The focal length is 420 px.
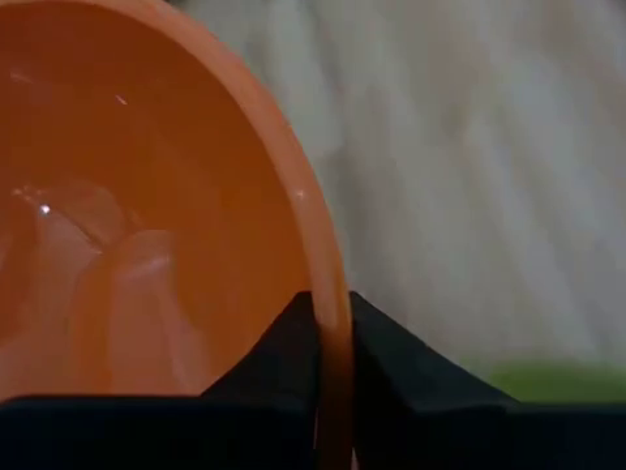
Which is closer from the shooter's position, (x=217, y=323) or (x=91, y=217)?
(x=217, y=323)

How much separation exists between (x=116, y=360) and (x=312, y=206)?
0.12 meters

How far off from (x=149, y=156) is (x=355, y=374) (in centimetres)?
12.2

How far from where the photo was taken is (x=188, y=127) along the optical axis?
5.80 inches

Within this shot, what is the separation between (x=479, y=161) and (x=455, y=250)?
0.221 feet

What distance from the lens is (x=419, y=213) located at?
1.069ft

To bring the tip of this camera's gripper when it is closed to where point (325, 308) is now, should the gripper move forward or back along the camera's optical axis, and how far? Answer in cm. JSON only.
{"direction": "back", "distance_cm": 2.1}

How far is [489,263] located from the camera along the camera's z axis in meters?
0.30

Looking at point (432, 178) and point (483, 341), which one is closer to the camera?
point (483, 341)

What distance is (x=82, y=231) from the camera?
179mm

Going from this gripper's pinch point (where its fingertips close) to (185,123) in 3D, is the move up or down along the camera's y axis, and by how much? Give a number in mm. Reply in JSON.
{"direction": "up", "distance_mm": 58}

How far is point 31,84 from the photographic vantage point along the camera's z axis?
0.15 meters

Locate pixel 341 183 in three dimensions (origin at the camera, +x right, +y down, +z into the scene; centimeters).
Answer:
(2.3, -4.3, 35.5)

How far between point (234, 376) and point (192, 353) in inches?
3.93

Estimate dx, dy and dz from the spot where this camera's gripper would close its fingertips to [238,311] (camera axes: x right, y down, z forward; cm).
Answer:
(-3.1, 0.8, 4.1)

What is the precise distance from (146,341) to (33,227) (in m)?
0.08

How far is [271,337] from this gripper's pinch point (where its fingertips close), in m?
0.03

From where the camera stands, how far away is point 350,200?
0.35m

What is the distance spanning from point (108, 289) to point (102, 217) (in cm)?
3.2

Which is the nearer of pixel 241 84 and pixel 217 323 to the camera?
pixel 241 84

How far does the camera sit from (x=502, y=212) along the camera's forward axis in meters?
0.30

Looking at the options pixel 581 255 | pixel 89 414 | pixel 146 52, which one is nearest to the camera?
pixel 89 414

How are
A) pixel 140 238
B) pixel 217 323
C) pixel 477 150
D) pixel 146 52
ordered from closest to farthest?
pixel 146 52, pixel 217 323, pixel 140 238, pixel 477 150

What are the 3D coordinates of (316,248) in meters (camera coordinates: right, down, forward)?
(0.001, 0.003, 0.093)

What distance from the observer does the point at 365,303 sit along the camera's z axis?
0.10 metres

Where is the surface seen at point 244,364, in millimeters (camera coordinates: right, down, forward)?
(-11, 21, 67)

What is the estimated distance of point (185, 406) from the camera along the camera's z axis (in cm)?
3.4
